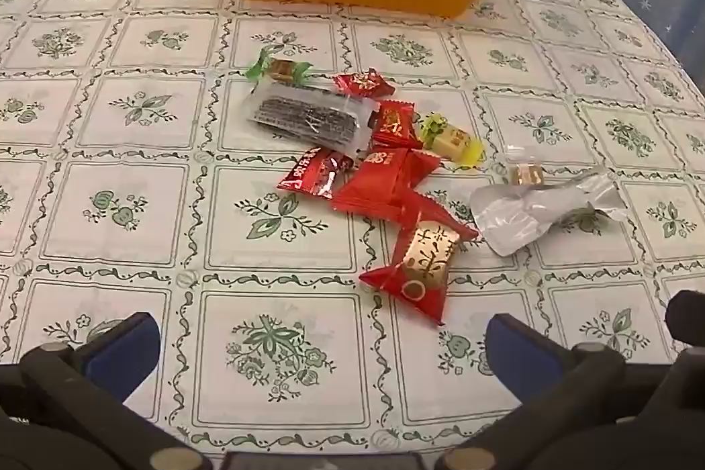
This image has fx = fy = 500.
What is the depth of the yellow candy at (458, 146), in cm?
36.5
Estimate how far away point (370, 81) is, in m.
0.36
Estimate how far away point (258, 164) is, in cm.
32.2
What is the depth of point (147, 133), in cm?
32.8
